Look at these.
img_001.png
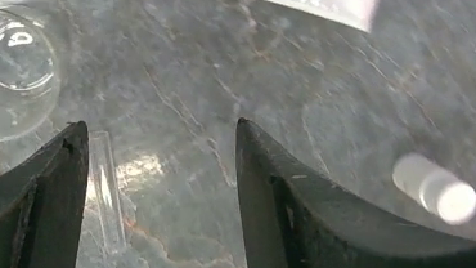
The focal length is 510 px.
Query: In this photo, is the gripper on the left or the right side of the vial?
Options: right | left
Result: left
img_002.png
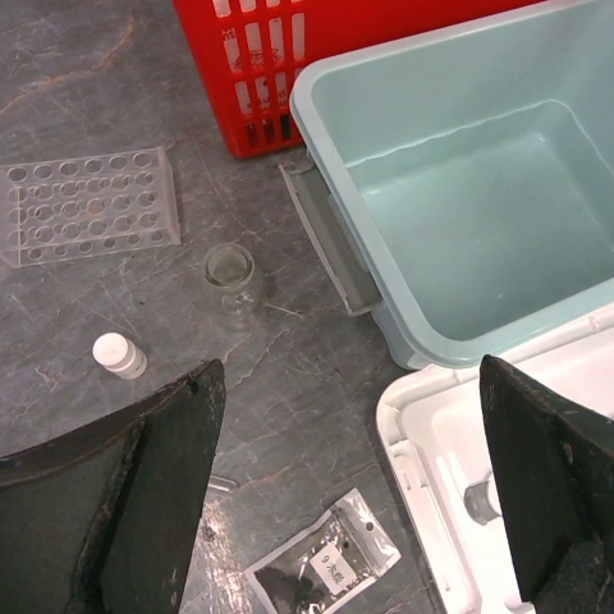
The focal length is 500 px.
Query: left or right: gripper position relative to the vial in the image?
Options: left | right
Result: right
